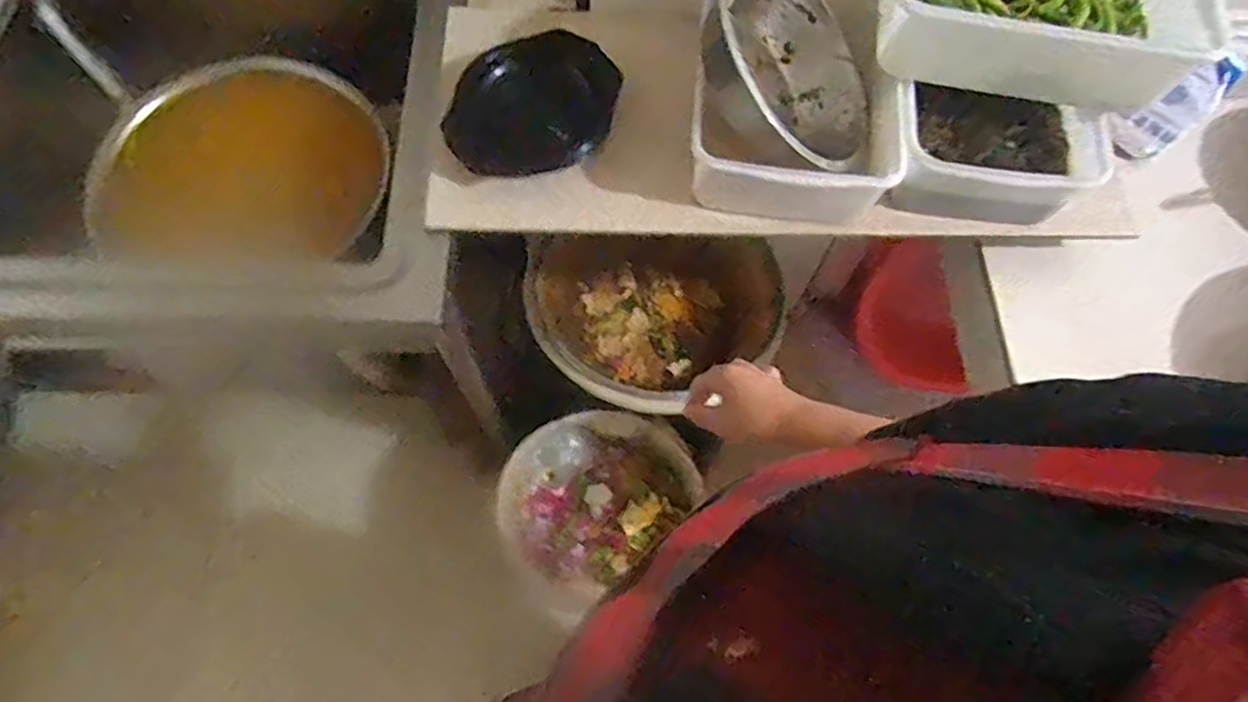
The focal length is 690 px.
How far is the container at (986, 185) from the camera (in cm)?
73.7
